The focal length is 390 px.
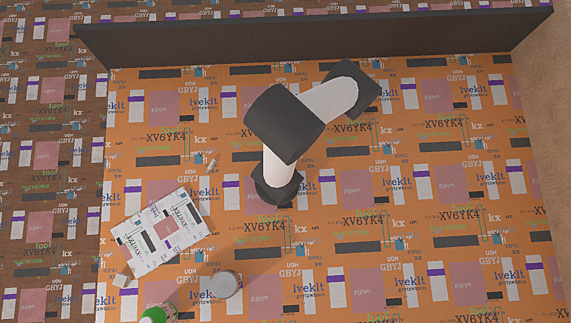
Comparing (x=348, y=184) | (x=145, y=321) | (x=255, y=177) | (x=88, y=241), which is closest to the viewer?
(x=145, y=321)

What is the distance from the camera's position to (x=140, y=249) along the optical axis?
3.774 ft

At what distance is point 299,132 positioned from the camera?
26.81 inches

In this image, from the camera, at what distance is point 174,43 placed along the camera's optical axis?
46.50 inches

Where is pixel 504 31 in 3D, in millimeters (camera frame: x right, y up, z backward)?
(683, 404, -1229)

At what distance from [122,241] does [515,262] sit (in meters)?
1.17

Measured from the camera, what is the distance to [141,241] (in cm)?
115.6

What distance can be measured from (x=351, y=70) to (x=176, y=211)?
0.66 m

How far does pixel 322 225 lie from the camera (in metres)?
1.19

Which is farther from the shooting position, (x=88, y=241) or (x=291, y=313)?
(x=88, y=241)

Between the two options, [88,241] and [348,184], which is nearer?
[348,184]

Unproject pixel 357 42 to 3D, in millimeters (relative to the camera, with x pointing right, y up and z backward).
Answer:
(225, 374, -1235)

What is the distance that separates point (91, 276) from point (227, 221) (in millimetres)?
1080

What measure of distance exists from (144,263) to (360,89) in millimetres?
777

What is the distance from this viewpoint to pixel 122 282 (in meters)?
1.11

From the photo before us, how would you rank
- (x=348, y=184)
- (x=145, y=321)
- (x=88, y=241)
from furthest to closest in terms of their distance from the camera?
1. (x=88, y=241)
2. (x=348, y=184)
3. (x=145, y=321)

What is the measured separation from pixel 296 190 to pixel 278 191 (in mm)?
118

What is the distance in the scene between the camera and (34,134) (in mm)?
2044

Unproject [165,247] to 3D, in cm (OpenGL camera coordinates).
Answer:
(-34.9, -25.3, -115.3)

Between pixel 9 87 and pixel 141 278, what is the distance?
5.287ft

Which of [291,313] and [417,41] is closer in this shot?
[291,313]

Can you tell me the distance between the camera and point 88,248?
1907 millimetres

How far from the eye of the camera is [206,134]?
1.26 m
